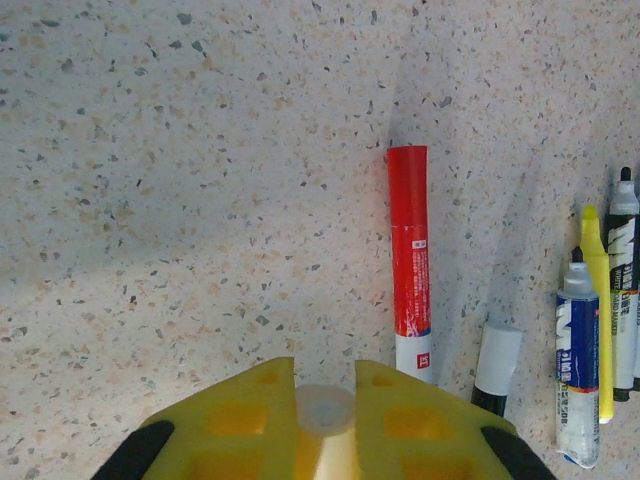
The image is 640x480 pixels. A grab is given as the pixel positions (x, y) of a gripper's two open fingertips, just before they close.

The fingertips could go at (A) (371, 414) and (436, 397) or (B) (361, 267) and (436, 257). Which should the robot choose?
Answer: B

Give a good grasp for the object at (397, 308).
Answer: [[364, 269], [433, 259]]

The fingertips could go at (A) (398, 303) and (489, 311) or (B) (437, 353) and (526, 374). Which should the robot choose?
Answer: B

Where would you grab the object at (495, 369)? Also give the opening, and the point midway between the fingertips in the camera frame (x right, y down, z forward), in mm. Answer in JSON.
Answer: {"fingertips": [[482, 438], [494, 274]], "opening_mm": 83, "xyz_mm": [82, 58, 189]}

